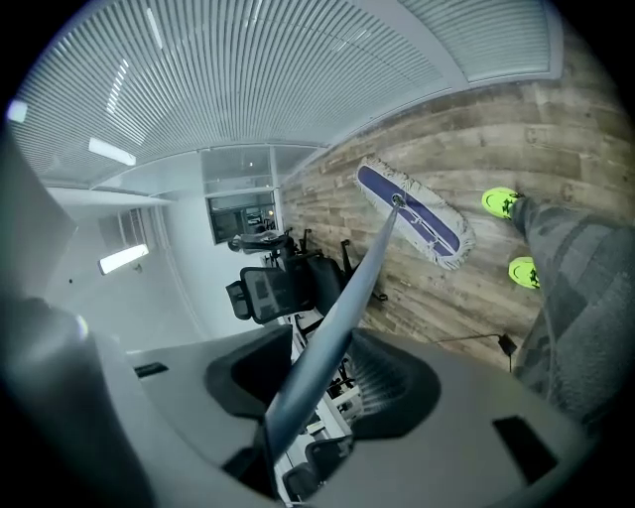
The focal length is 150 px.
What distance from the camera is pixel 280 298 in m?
1.364

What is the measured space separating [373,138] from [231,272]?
171.74 inches

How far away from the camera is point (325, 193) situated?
1.807m

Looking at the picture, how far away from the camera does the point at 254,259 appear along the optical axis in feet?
13.563

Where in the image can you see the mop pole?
[332, 318]

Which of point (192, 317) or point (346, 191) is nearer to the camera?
point (346, 191)

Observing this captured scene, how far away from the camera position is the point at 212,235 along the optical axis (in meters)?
3.506

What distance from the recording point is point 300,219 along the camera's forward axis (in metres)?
2.864

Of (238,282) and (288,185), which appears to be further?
(288,185)

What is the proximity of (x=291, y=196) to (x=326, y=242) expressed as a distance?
5.484 feet

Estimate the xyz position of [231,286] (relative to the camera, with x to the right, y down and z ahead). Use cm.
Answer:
(-81.8, 28.4, 124.1)

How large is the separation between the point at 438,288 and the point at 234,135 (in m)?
1.843

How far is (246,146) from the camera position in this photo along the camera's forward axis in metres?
1.128

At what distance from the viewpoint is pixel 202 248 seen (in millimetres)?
3404

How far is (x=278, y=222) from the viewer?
4511mm

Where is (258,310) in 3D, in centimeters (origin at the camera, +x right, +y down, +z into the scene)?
(-59.8, 52.5, 132.8)

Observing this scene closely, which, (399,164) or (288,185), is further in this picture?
(288,185)

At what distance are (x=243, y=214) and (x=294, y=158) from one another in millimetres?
3046
